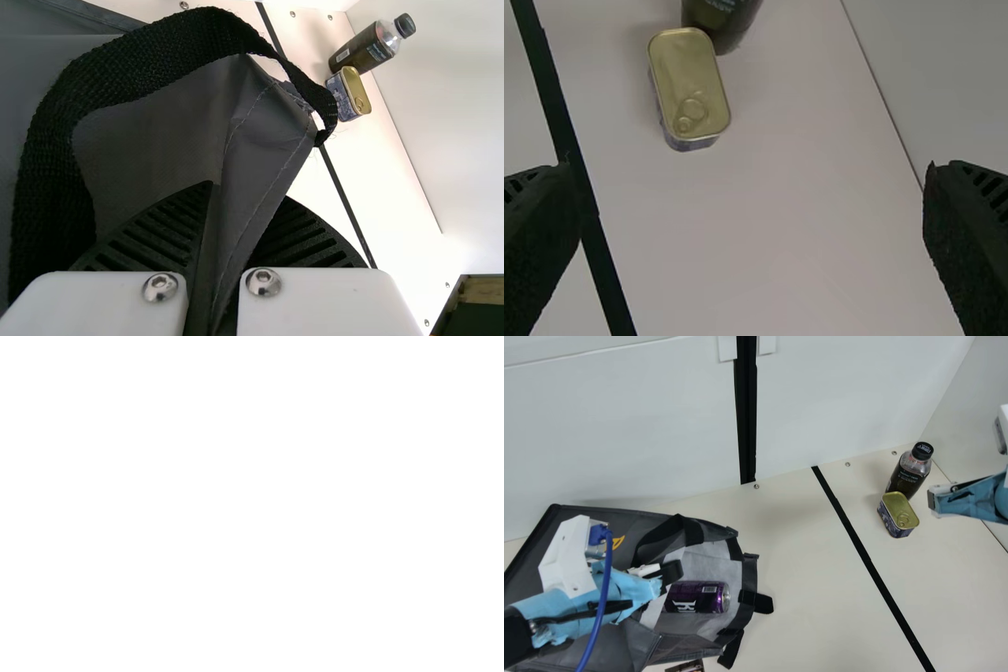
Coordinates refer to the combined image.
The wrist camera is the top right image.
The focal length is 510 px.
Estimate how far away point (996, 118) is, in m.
0.418
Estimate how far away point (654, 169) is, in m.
0.446
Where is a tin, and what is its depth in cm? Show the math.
Location: (687, 87)
Edges: (655, 95), (721, 81)
Apparent size = sqrt((721 - 655)**2 + (95 - 81)**2) = 67 px
Actual size ~ 5.6 cm
Distance from the camera = focal length * actual size / apparent size = 510 * 5.6 / 67 = 42.6 cm
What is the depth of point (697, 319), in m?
0.420
